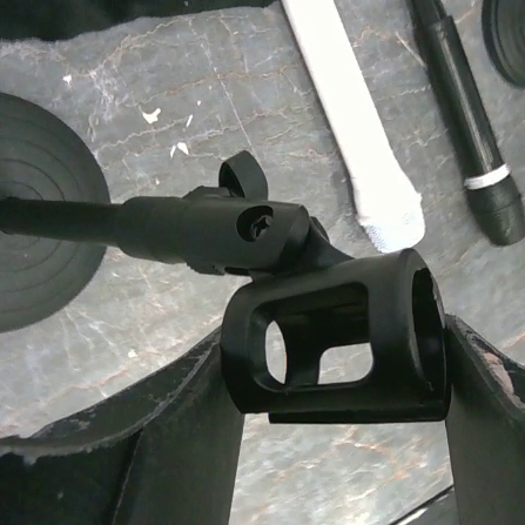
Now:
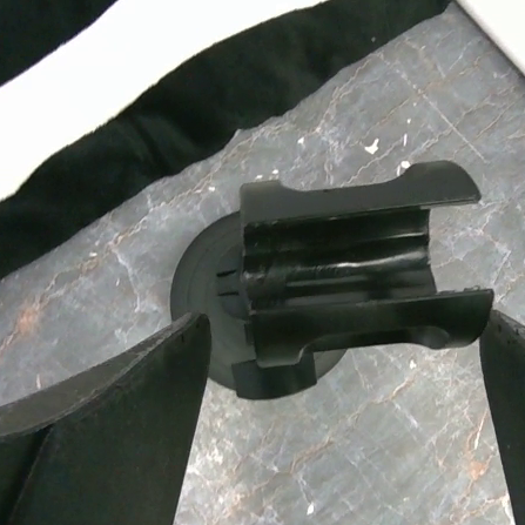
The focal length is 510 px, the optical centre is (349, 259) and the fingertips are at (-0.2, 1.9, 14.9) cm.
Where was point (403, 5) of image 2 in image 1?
out of view
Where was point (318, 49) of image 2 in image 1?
out of view
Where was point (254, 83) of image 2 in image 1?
out of view
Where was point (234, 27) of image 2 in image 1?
out of view
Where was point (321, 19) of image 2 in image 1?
out of view
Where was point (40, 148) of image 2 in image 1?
out of view
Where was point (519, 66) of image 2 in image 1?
[317, 91]
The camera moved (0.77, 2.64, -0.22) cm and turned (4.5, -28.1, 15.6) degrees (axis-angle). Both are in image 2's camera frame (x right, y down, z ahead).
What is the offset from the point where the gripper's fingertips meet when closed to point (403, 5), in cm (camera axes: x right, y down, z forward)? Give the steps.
In image 1: out of view, so can't triangulate
Estimated depth: about 32.2 cm
Right of the camera: about 3.4 cm
Down from the camera: about -16.2 cm
From the fingertips = (right, down, depth) - fingertips = (3.4, -16.2, 32.2) - (-0.2, 1.9, 14.9) = (3.6, -18.1, 17.3) cm
Between the fingers? no
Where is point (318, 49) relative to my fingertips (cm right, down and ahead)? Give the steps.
In image 1: out of view, so can't triangulate
Estimated depth: about 30.5 cm
Right of the camera = (x - centre x) * depth / focal length = (318 - 349) * 30.5 / 510 = -1.9 cm
Down from the camera = (y - centre y) * depth / focal length = (49 - 259) * 30.5 / 510 = -12.6 cm
From the fingertips = (right, down, depth) - fingertips = (-1.9, -12.6, 30.5) - (-0.2, 1.9, 14.9) = (-1.7, -14.5, 15.6) cm
Between the fingers? no
